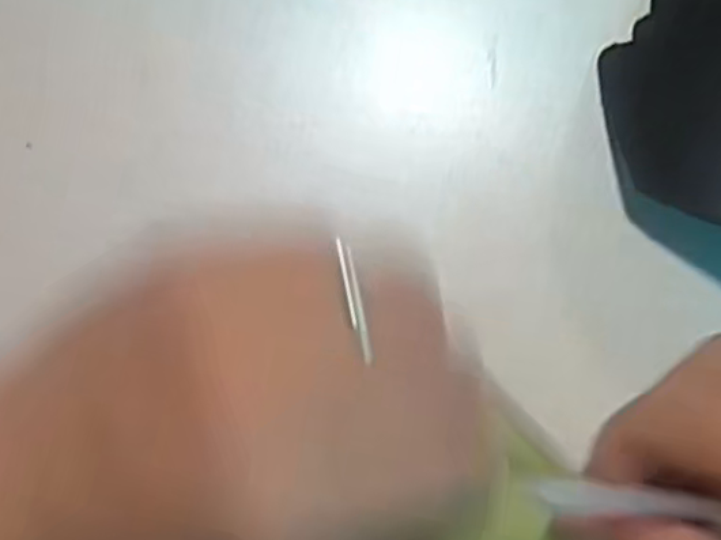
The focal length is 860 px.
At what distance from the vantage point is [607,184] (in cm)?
29.0

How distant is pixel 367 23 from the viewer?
300mm

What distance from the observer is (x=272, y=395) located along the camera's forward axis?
18.7 cm

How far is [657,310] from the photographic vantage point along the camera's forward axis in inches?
11.19

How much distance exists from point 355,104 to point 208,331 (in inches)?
5.25

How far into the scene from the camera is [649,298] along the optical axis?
284 millimetres

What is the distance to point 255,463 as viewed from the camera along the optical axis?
184 mm

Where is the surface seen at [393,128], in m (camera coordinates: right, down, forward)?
(0.011, -0.050, 0.293)

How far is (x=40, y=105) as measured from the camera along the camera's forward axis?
298mm

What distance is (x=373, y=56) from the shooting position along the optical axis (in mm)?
298

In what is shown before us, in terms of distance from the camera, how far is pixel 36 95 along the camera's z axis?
0.978 feet

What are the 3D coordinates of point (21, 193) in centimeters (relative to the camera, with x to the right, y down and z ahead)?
(-11.7, -2.7, 29.5)

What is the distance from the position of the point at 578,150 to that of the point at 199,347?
0.536ft

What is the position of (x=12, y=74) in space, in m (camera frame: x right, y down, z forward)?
(-0.124, -0.071, 0.300)

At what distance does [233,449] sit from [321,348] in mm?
28
